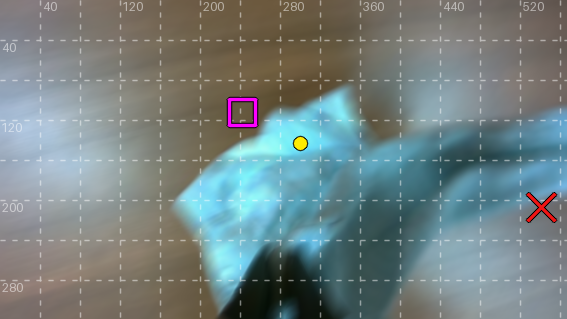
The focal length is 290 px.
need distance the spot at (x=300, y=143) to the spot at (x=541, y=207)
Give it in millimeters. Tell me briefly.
Approximately 276 millimetres.
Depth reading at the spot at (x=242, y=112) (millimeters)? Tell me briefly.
It's about 234 millimetres away.
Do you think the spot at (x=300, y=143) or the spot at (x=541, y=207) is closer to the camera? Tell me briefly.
The spot at (x=300, y=143), I think.
